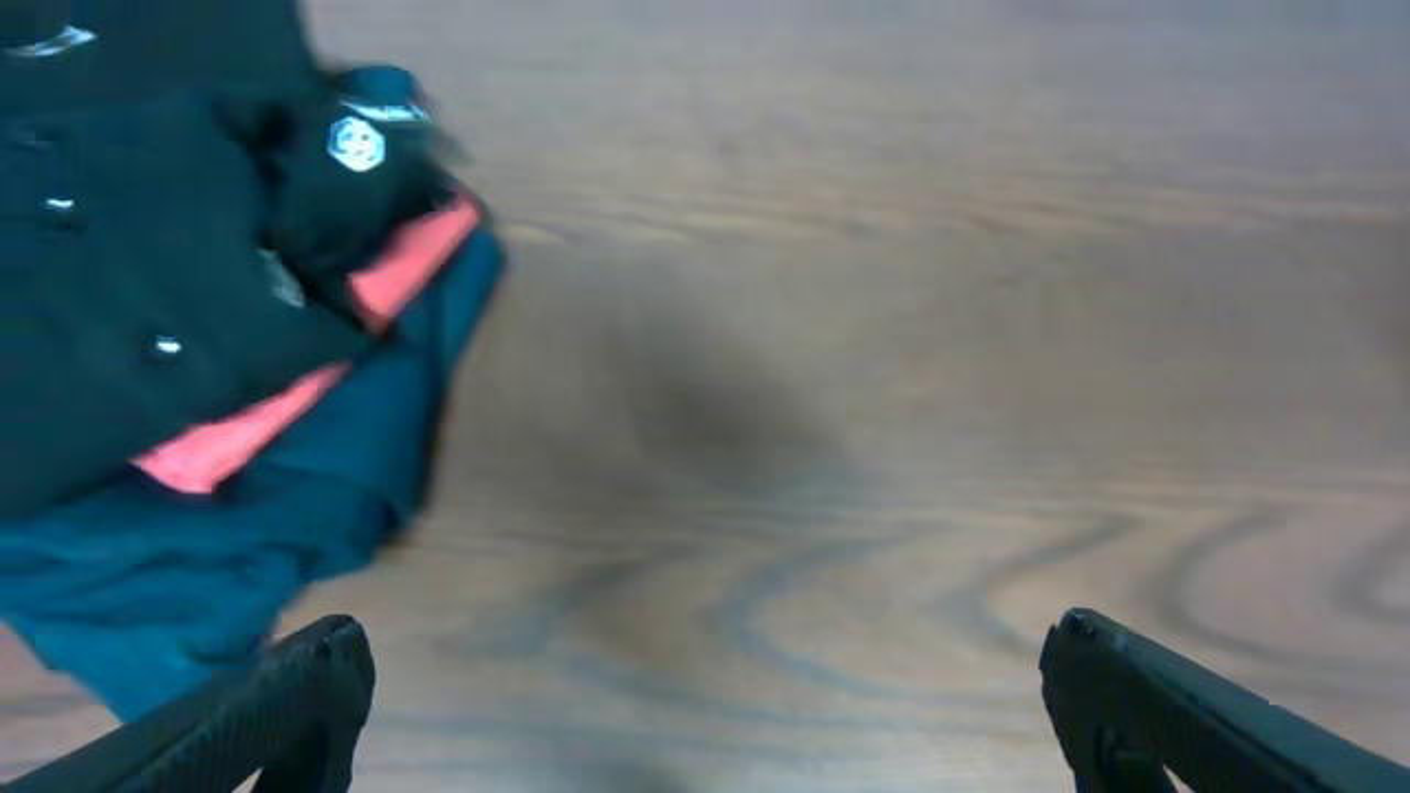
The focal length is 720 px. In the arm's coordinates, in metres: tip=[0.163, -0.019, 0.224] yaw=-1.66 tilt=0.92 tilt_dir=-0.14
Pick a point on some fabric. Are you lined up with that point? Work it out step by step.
Fabric: pixel (192, 461)
Going straight down, the gripper lands at: (675, 719)
Gap right in the image ≈ -0.185 m
Gap up in the image ≈ 0.084 m
Image right, in the arm's axes = (cos(yaw), sin(yaw)) = (cos(-1.66), sin(-1.66)) = (-0.089, -0.996)
Image up, in the arm's axes = (-sin(yaw), cos(yaw)) = (0.996, -0.089)
Move = gap right × image right + gap up × image up = -0.185 × (-0.089, -0.996) + 0.084 × (0.996, -0.089) = (0.100, 0.177) m
New position = tip + move = (0.163, -0.019) + (0.100, 0.177) = (0.263, 0.158) m
Length of the move = √(0.100² + 0.177²) = 0.203 m
Lined up (within 0.02 m)? 0.203 ≥ 0.02, so no
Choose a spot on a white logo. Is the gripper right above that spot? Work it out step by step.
White logo: pixel (355, 139)
Going straight down, the gripper lands at: (675, 719)
Gap right in the image ≈ -0.138 m
Gap up in the image ≈ 0.211 m
Image right, in the arm's axes = (cos(yaw), sin(yaw)) = (cos(-1.66), sin(-1.66)) = (-0.089, -0.996)
Image up, in the arm's axes = (-sin(yaw), cos(yaw)) = (0.996, -0.089)
Move = gap right × image right + gap up × image up = -0.138 × (-0.089, -0.996) + 0.211 × (0.996, -0.089) = (0.222, 0.119) m
New position = tip + move = (0.163, -0.019) + (0.222, 0.119) = (0.385, 0.100) m
Length of the move = √(0.222² + 0.119²) = 0.252 m
Lined up (within 0.02 m)? 0.252 ≥ 0.02, so no
